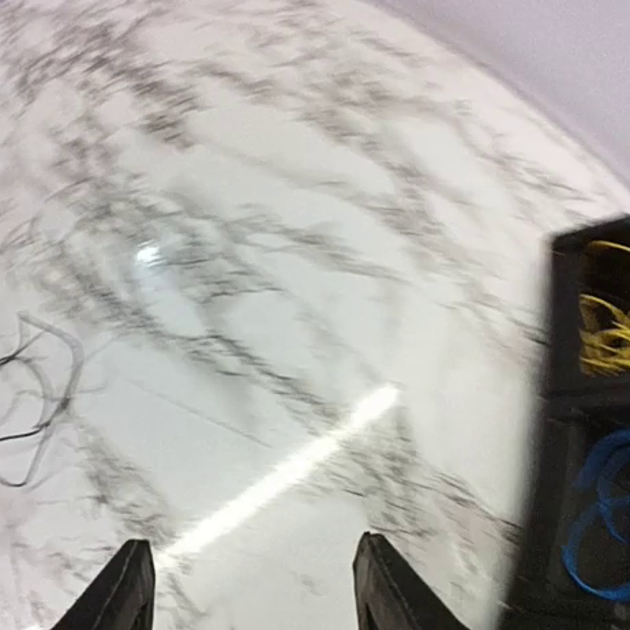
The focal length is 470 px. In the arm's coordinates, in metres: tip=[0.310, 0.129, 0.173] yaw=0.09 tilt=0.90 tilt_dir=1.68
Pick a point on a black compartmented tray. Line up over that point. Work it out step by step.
Black compartmented tray: pixel (612, 276)
Going straight down, the gripper lands at: (261, 546)
Error right in the image ~ 0.259 m
Error up in the image ~ 0.151 m
Image right, in the arm's axes = (cos(yaw), sin(yaw)) = (cos(0.09), sin(0.09)) = (0.996, 0.090)
Image up, in the arm's axes = (-sin(yaw), cos(yaw)) = (-0.090, 0.996)
Move = error right * image right + error up * image up = 0.259 * (0.996, 0.090) + 0.151 * (-0.090, 0.996) = (0.244, 0.174) m
New position = tip + move = (0.310, 0.129) + (0.244, 0.174) = (0.554, 0.303) m
Length of the move = sqrt(0.244**2 + 0.174**2) = 0.300 m
Lined up already (within 0.02 m)? 0.300 >= 0.02, so no
